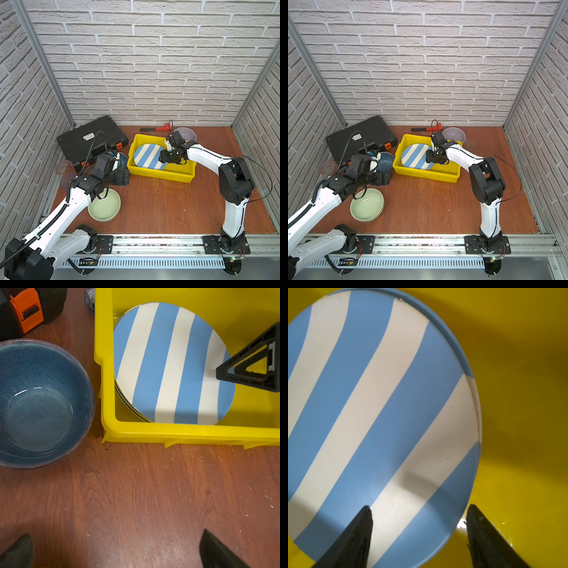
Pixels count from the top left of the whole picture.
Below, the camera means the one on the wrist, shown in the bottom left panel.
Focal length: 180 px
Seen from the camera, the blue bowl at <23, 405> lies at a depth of 24.4 cm.
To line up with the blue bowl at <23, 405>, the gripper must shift left.
